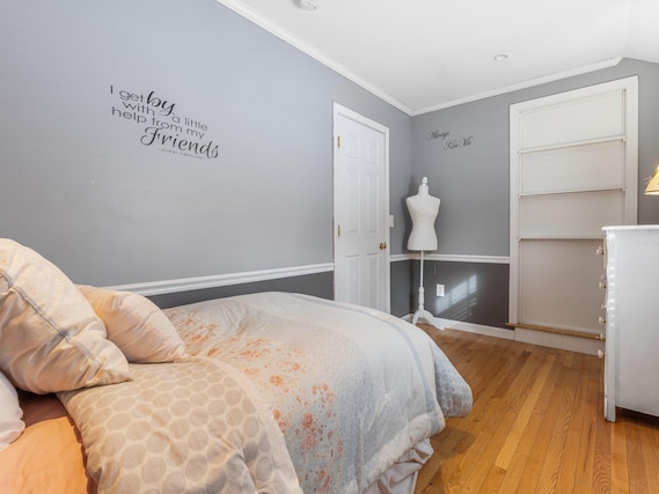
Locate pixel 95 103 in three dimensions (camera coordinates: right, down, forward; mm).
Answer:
(-1036, -636, 1430)

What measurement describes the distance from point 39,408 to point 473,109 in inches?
146

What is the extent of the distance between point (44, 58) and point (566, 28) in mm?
2980

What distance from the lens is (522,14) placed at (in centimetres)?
206

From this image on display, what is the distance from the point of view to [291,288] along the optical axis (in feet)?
7.67

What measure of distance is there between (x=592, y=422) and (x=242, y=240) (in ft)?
7.20

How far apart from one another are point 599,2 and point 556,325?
2.41 meters

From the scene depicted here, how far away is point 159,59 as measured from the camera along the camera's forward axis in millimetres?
1630

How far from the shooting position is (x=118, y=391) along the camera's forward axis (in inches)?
26.8

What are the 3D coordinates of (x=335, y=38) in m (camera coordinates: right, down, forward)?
(0.04, -1.49, 2.31)

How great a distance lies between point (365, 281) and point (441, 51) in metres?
1.98

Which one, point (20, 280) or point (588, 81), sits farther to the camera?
point (588, 81)

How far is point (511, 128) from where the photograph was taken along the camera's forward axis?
9.97 feet

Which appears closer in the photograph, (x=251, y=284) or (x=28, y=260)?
(x=28, y=260)

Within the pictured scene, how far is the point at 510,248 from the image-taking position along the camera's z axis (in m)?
3.07

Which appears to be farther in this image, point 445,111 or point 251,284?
point 445,111

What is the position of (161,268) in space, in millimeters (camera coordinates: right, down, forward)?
(-858, 113, 1650)

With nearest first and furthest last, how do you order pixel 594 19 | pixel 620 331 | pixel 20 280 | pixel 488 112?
pixel 20 280
pixel 620 331
pixel 594 19
pixel 488 112

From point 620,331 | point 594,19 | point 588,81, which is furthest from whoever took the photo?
point 588,81

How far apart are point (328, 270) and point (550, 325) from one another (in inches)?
82.5

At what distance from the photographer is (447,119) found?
3.42 metres

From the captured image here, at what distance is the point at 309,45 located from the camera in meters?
2.39

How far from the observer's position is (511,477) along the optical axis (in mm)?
1349
